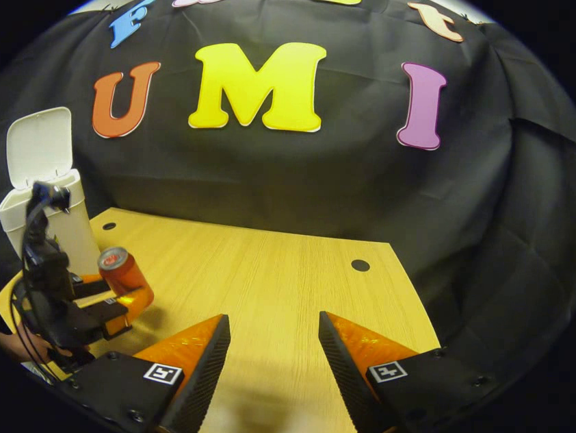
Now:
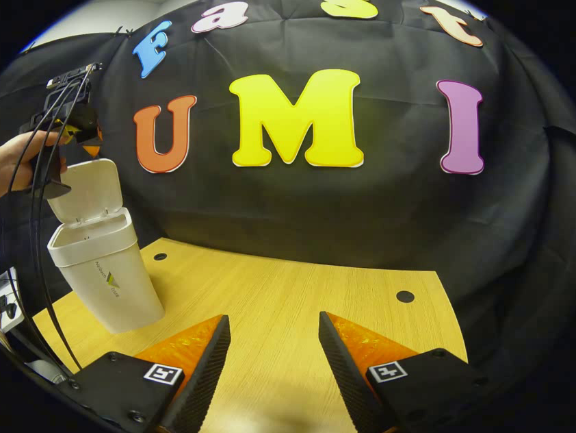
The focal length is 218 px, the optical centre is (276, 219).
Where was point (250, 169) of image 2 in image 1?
[205, 131]
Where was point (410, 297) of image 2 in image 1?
[365, 266]
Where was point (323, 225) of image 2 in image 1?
[275, 190]
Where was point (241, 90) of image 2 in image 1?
[206, 56]
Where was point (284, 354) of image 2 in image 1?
[241, 322]
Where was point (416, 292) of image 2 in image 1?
[371, 262]
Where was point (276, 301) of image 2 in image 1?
[228, 268]
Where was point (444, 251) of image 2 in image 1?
[398, 223]
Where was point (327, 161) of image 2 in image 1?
[284, 124]
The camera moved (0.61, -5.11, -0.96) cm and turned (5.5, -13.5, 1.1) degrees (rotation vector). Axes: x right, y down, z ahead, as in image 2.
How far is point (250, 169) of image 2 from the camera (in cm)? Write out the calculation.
Same point in image 1: (205, 131)
Lens distortion: too large to triangulate
Depth ≈ 57.7 cm
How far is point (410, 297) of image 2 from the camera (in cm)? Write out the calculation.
Same point in image 1: (365, 266)
Lens distortion: too large to triangulate
Depth ≈ 49.2 cm
